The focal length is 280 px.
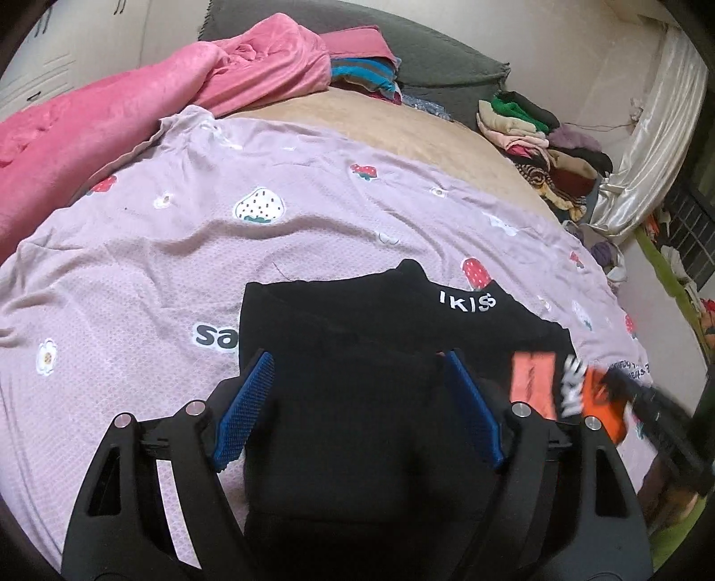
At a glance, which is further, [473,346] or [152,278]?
[473,346]

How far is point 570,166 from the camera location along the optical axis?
4.114 feet

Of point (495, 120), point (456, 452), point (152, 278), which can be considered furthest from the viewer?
point (495, 120)

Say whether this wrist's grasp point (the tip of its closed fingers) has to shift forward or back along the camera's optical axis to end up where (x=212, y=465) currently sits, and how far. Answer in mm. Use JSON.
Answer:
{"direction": "back", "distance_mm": 79}

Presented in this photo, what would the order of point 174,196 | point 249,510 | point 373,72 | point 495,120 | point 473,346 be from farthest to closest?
1. point 495,120
2. point 373,72
3. point 174,196
4. point 473,346
5. point 249,510

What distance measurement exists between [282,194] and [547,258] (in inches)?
20.88

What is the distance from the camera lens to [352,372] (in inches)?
7.44

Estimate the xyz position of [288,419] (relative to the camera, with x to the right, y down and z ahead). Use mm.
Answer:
(-43, 86, 155)

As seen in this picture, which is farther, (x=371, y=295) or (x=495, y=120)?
(x=495, y=120)

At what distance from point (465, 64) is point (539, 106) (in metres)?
0.800

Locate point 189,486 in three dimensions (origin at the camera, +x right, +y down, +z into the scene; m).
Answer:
(-0.038, 0.046, 0.041)

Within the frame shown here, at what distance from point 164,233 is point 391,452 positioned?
25.8 centimetres

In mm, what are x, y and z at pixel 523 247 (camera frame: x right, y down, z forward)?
(334, -73, 475)

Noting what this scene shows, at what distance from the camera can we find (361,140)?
640 mm

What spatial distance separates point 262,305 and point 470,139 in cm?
143.0

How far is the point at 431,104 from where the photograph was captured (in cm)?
147.0

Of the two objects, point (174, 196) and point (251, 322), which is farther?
point (174, 196)

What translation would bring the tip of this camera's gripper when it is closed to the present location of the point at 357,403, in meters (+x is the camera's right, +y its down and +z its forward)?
(0.001, 0.046, 0.044)

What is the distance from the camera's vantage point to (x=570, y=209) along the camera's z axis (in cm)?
139.5

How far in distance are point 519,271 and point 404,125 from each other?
80.5 cm

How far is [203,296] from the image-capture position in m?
0.205

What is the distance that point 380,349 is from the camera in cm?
21.1

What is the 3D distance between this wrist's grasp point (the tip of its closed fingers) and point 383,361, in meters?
0.079

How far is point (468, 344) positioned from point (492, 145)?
62.70 inches

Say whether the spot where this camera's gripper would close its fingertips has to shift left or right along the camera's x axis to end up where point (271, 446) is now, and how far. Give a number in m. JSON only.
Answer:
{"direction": "left", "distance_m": 0.051}

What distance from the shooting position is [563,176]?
1.305 meters

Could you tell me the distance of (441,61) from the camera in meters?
1.330
